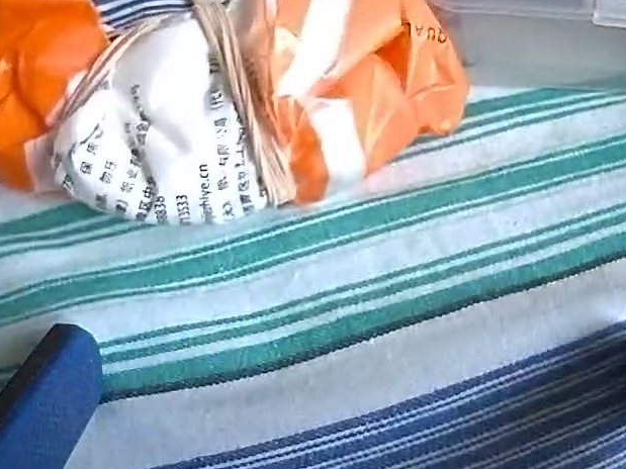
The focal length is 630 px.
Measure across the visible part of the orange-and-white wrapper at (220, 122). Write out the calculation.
Physical size ≈ 4.3 cm
Endpoints: (220, 220), (222, 6)
Apparent size = √((222 − 220)² + (220 − 6)²) = 214 px
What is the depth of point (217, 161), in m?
0.115
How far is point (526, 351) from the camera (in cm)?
11.5
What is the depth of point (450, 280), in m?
0.124
